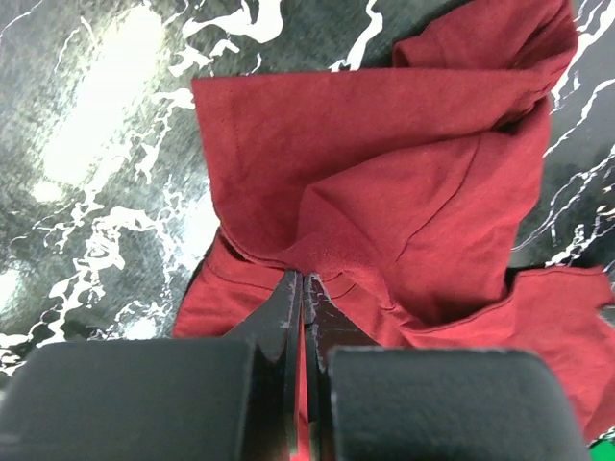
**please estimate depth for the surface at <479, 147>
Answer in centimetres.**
about 21.2 cm

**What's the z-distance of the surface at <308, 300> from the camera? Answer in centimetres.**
about 11.1 cm

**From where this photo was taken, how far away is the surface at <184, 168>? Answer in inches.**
about 8.5 in

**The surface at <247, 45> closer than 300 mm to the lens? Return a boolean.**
true

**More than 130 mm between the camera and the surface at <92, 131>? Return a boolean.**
true

